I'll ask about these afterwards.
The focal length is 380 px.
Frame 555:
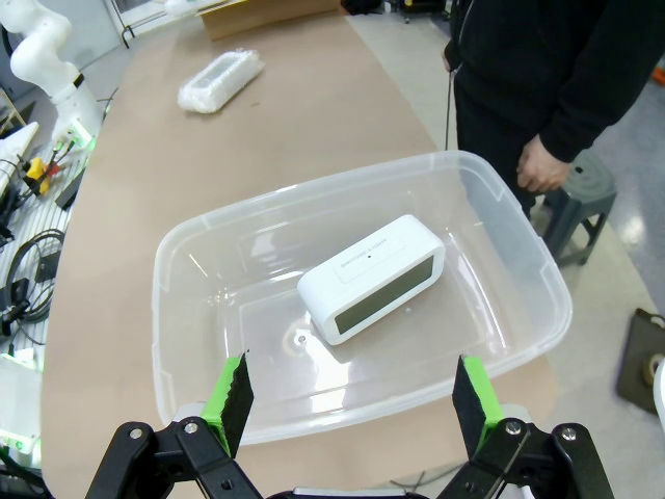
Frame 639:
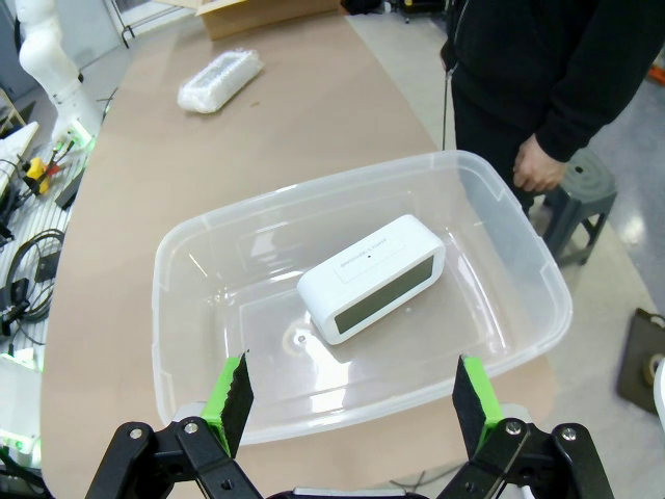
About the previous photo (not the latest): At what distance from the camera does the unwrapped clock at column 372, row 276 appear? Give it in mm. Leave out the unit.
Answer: 320
